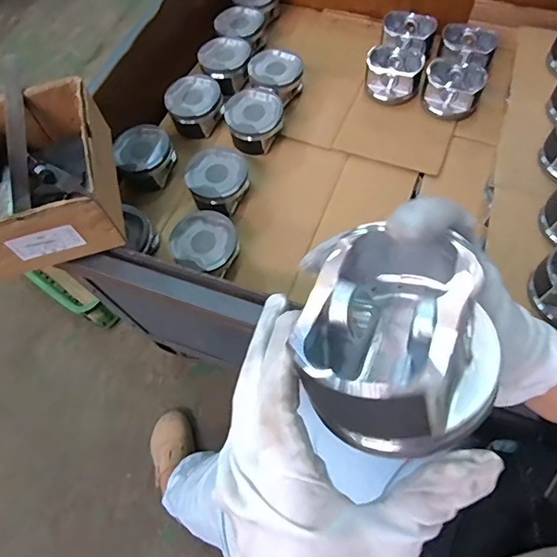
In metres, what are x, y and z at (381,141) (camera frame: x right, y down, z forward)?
(0.167, -0.221, 0.736)

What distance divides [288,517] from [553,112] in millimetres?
714

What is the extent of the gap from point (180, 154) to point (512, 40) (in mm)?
621

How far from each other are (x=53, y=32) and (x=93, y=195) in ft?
4.67

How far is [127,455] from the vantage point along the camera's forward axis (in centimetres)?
108.4

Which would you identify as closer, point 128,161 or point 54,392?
point 128,161

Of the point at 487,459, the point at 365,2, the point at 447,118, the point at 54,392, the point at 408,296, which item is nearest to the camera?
the point at 487,459

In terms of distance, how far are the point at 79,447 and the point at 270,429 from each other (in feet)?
3.31

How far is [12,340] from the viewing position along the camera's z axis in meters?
1.15

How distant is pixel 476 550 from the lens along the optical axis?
369mm

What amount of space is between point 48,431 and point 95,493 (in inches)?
7.44

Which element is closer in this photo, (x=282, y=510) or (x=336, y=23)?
(x=282, y=510)

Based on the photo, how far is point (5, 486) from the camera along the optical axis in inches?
40.98

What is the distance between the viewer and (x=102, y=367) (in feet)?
3.83

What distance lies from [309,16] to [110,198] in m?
0.65

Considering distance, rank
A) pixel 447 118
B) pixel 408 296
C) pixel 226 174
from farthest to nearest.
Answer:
pixel 447 118, pixel 226 174, pixel 408 296

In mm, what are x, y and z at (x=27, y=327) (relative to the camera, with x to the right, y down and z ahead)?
(-617, 117, 1159)

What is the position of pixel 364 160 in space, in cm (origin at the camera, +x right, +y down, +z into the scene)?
(13.9, -19.2, 73.8)

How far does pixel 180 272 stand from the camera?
0.52 meters

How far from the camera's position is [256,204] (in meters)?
0.71

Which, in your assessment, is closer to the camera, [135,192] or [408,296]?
[408,296]

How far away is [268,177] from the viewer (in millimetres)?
739

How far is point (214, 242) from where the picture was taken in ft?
2.09
